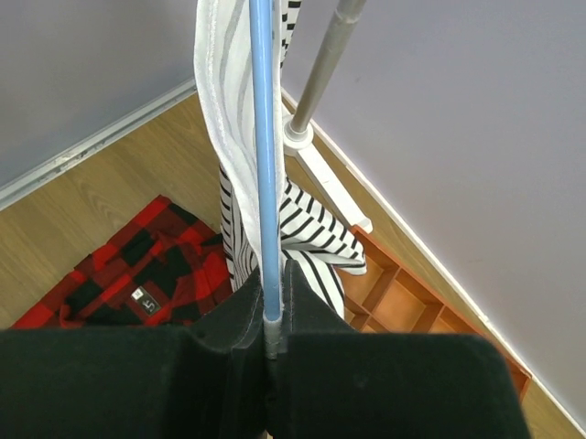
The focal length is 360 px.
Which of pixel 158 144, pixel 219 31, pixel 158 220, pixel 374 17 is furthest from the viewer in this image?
pixel 158 144

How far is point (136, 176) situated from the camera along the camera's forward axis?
1.592 feet

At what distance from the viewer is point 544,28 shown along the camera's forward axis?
289 millimetres

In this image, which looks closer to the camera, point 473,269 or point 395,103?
point 395,103

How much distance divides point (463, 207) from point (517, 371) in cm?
26.8

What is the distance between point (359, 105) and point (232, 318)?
0.46 meters

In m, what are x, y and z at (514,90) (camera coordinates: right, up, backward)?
(0.207, 0.127, -0.335)

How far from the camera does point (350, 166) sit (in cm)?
58.5

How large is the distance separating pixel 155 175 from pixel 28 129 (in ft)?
0.49

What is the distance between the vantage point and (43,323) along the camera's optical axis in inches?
15.52

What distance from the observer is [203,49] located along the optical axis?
0.394 feet

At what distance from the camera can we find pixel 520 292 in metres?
0.50

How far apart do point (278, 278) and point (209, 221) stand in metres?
0.41

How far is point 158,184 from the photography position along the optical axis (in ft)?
1.61

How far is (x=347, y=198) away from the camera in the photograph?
53.9 centimetres

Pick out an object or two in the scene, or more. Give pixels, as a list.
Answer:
- hanger (264, 137)

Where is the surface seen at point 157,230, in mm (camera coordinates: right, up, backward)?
(-174, -8, -449)

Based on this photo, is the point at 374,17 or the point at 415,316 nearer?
the point at 374,17
